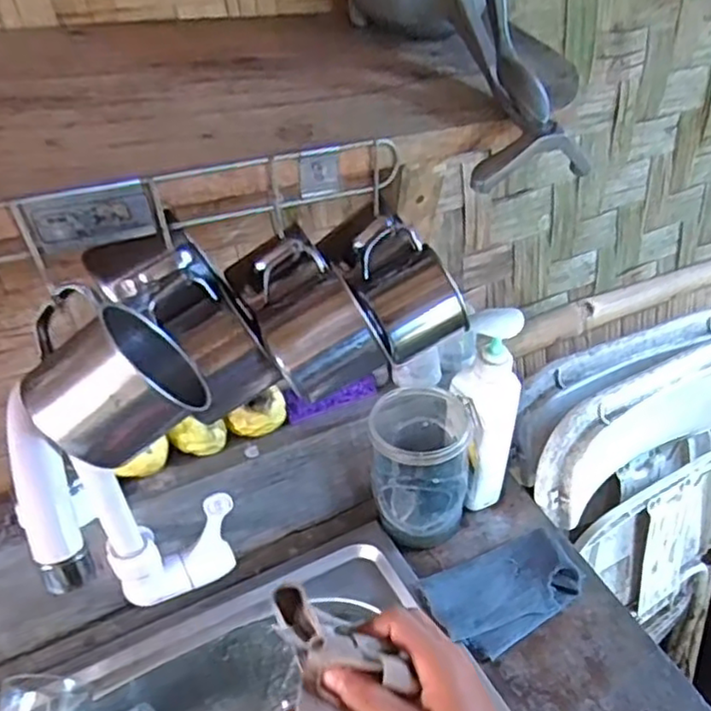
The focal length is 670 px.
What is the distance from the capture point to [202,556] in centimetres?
61.1

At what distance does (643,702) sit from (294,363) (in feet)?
1.47

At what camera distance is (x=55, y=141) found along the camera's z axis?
0.44 metres

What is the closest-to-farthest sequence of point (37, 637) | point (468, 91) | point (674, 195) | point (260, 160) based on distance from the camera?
point (260, 160) < point (468, 91) < point (37, 637) < point (674, 195)

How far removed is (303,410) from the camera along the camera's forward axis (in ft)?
2.31

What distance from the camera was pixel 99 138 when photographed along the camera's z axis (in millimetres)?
443

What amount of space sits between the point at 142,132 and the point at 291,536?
16.80 inches

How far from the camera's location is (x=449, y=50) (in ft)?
1.89

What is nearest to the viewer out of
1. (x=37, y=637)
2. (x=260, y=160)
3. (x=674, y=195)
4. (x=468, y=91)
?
(x=260, y=160)

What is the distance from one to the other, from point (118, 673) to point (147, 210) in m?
0.43

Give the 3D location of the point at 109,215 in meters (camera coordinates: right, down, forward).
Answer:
(-0.121, -0.066, 0.417)

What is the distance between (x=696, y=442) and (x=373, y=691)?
865mm

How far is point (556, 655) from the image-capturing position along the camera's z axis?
58.9 centimetres

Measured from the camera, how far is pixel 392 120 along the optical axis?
0.48 metres

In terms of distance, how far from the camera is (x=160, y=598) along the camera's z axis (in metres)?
0.60

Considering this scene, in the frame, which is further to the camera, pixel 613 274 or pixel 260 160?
pixel 613 274

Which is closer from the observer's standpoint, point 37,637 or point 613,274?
point 37,637

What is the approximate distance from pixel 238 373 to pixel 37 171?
135 millimetres

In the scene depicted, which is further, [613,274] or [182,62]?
[613,274]

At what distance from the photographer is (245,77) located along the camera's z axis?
51.1 cm

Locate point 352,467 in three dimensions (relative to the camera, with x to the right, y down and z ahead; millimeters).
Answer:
(1, 123, 726)

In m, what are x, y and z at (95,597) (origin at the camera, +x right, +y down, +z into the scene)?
(-0.239, 0.234, 0.670)

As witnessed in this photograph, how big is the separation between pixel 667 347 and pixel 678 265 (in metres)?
0.13
